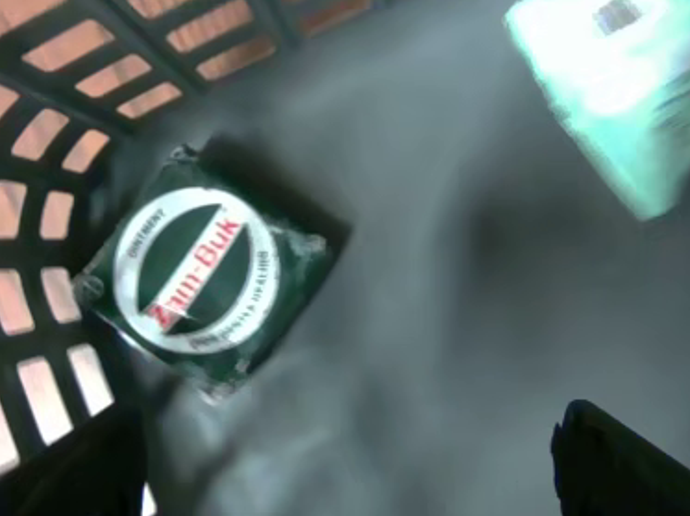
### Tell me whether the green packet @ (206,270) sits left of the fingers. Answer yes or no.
yes

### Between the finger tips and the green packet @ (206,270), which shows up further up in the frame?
the green packet @ (206,270)

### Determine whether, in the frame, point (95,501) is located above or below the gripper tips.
below

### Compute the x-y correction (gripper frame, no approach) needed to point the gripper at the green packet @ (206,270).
47 millimeters to the left / 32 millimeters down

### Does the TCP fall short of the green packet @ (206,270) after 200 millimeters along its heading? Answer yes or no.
no

